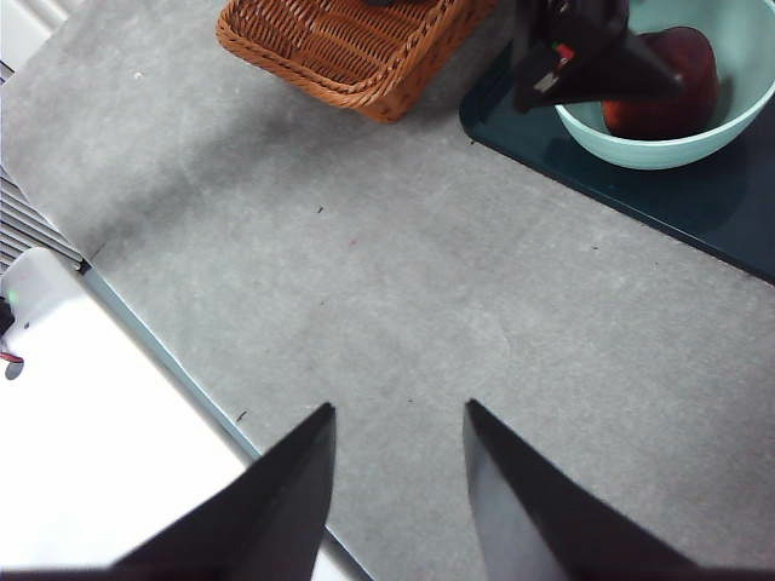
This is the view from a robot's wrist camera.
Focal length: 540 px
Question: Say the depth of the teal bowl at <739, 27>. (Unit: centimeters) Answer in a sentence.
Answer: I'd estimate 30.2 centimeters.

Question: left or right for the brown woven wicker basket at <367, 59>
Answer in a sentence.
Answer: That's left.

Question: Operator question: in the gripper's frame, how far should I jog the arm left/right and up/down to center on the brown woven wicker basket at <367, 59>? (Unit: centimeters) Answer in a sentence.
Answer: Go 2.4 centimeters left and 8.4 centimeters up.

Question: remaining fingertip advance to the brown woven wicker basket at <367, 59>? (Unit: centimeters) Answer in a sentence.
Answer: It's 37.0 centimeters.

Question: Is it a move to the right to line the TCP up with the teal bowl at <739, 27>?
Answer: Yes.

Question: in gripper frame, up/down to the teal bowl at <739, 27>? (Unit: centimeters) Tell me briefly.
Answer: Approximately 9.8 centimeters up.

